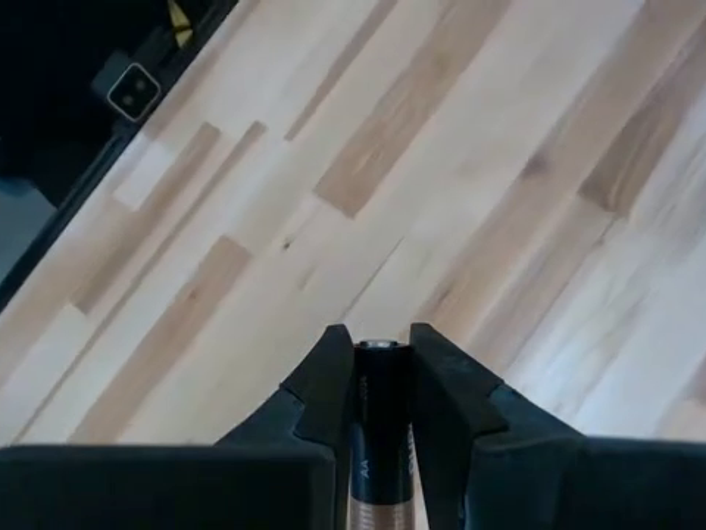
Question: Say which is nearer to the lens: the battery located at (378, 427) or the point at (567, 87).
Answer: That would be the battery located at (378, 427).

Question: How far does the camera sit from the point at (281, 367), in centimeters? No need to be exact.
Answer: 38 cm, roughly.

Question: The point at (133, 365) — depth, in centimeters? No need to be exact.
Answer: Its depth is about 40 cm.

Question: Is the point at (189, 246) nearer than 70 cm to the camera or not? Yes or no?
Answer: Yes

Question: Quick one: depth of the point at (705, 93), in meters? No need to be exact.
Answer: Estimated at 0.38 m.

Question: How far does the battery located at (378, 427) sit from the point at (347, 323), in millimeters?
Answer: They're about 284 mm apart.

